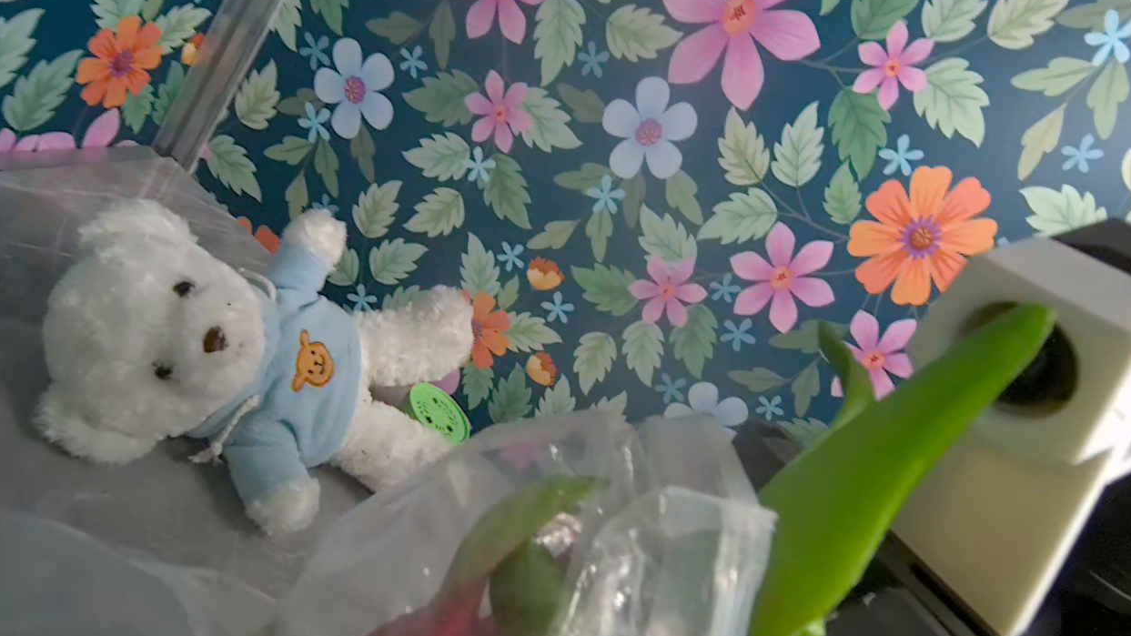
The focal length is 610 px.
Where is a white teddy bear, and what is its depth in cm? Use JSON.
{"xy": [194, 348], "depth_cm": 35.2}
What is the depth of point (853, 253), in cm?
59.5
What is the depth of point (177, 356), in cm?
35.1
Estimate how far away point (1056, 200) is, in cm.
54.7
